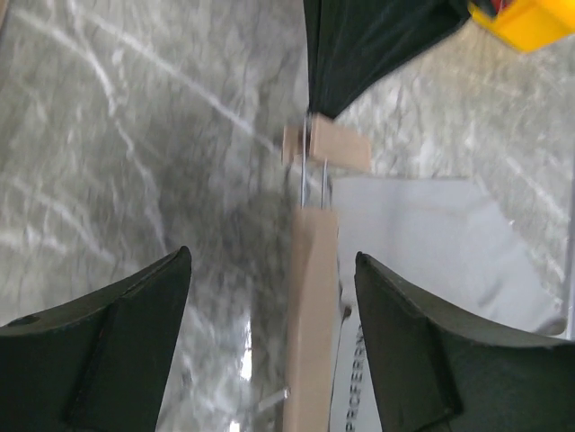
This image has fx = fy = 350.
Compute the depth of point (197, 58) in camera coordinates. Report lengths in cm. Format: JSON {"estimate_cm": 20.9}
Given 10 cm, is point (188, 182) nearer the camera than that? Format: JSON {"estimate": false}
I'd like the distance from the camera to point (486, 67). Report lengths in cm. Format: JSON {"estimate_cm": 29.3}
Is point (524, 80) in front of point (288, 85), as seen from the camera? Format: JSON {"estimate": false}
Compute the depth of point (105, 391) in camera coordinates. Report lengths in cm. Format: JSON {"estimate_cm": 8.1}
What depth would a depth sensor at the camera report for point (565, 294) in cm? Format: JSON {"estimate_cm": 31.2}
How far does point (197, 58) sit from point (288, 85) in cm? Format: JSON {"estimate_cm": 5.9}
